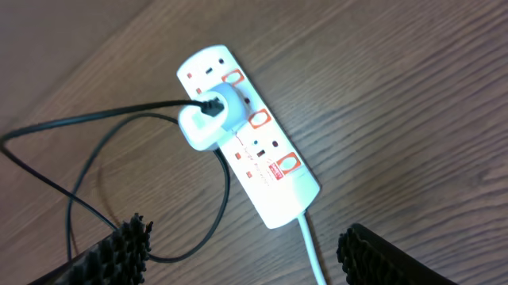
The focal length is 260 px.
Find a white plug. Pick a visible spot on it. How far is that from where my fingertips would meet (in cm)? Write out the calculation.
Where the fingertips would meet: at (250, 235), depth ≈ 9.5 cm
White plug: at (207, 130), depth ≈ 25.1 cm
Forward = object depth − fingertip depth = 25.1 − 9.5 = 15.6 cm
Right of the fingertips ≈ -4.3 cm
Down from the fingertips ≈ -4.6 cm
Straight-line distance = √(forward² + right² + down²) = √(15.6² + (-4.3)² + (-4.6)²) = 16.8 cm
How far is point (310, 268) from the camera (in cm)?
27.1
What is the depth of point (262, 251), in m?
0.287
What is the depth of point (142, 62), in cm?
34.9
